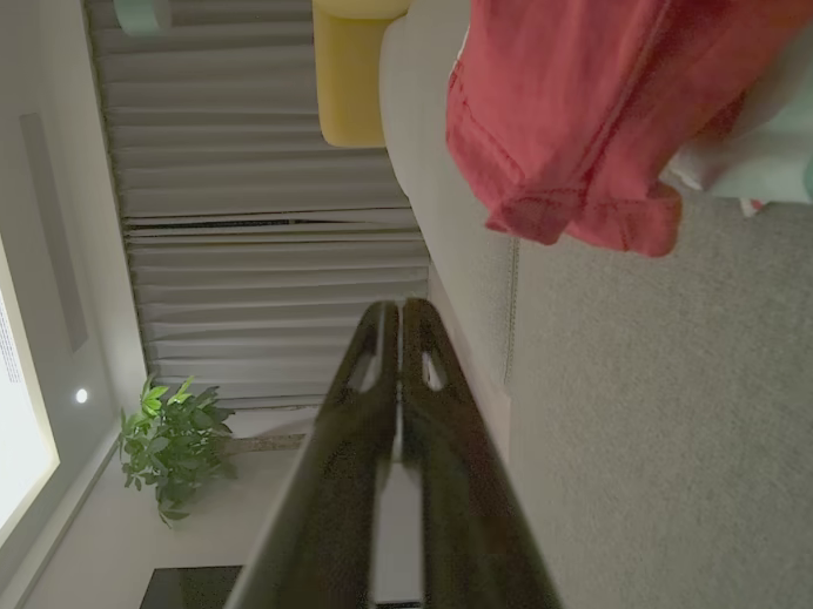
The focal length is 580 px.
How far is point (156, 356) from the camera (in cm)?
409.9
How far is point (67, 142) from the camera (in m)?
3.514
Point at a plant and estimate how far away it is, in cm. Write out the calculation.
Pixel: (176, 432)
Opposite edges: (176, 392), (181, 518)
Apparent span = √((181 − 176)² + (518 − 392)²) = 126 px
Actual span ≈ 71.9 cm
Distance = focal length × actual span ÷ apparent span = 580 × 71.9 ÷ 126 = 331.0 cm
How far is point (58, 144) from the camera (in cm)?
350.6
